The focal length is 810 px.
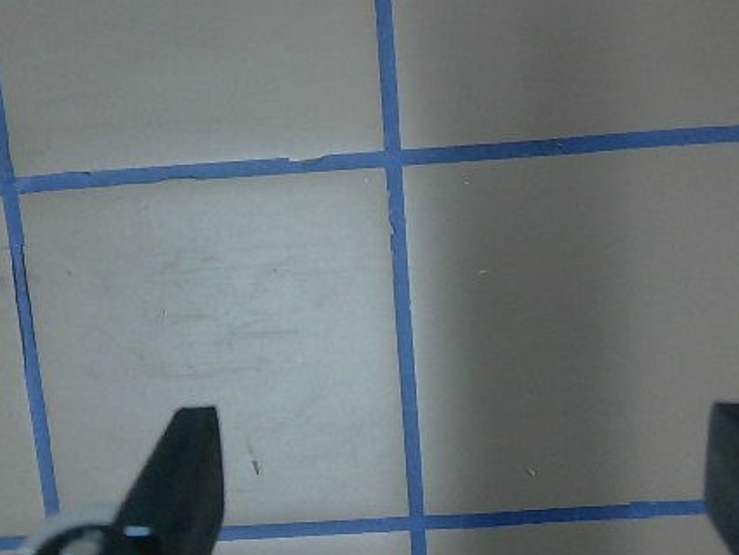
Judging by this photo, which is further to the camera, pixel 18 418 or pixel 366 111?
pixel 18 418

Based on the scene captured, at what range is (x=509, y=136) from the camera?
19.36 inches

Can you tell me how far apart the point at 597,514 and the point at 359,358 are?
0.619 ft

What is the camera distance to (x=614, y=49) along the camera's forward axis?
0.476 meters

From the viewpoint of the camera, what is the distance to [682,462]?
0.529 m

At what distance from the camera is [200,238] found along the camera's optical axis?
0.520 metres

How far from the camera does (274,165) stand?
0.506 m

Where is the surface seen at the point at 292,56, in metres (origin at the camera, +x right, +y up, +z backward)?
(-0.047, 0.135, -0.491)

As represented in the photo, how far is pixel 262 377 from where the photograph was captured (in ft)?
1.762

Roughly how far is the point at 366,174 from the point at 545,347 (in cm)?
15.9

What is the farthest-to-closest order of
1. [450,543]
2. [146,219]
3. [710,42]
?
[450,543] > [146,219] > [710,42]

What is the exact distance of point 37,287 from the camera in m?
0.534

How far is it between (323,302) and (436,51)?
0.173m

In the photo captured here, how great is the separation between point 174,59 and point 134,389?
21.5 cm

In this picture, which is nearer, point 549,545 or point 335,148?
point 335,148

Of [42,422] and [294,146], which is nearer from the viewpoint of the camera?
[294,146]

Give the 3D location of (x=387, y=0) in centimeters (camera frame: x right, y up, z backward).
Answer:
(1.1, 16.7, -48.0)

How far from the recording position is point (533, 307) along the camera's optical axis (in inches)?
20.23

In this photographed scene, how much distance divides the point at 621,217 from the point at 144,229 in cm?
30.0

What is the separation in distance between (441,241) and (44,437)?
0.295 meters

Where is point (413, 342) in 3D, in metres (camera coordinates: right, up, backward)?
(0.029, -0.042, -0.524)

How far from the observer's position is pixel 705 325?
508 mm

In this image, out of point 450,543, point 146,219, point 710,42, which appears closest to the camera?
point 710,42
